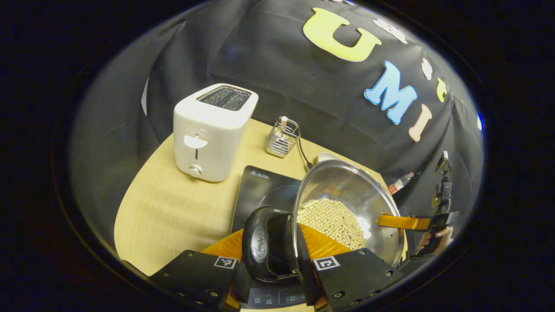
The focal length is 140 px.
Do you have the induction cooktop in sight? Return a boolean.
True

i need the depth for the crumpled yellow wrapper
I'd need a view that shows the crumpled yellow wrapper, and this one doesn't.

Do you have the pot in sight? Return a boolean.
True

